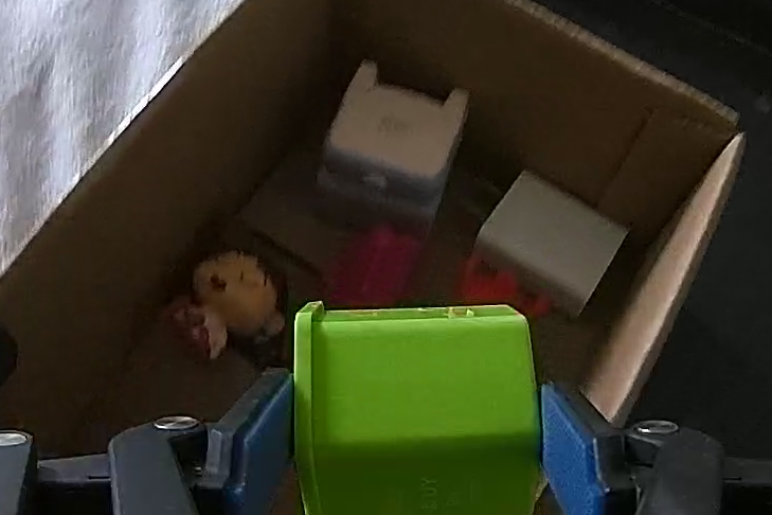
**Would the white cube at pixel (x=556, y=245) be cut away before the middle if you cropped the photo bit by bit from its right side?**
Yes

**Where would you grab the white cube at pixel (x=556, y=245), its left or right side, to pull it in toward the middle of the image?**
Left

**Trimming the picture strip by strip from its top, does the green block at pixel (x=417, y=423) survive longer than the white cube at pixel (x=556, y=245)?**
Yes

